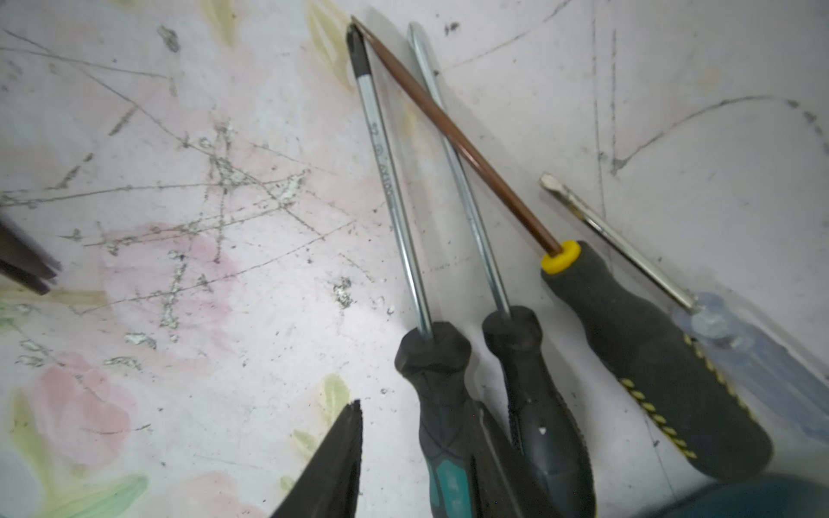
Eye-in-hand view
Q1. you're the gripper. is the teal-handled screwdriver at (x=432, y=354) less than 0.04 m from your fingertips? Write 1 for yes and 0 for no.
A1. 1

